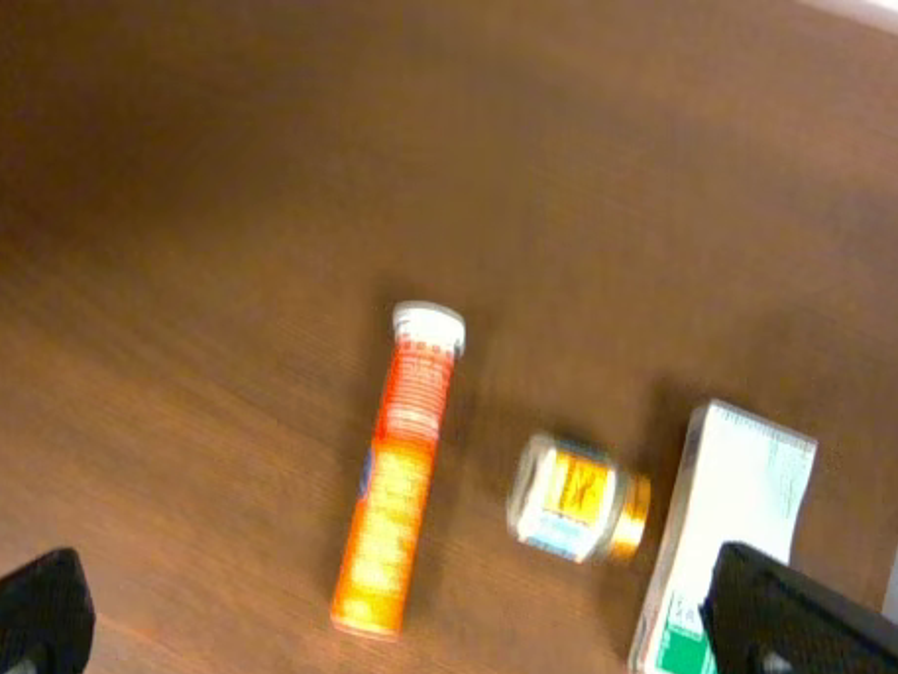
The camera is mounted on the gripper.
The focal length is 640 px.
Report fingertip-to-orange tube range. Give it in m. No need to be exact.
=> 0.17 m
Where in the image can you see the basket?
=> I don't see any basket in this image.
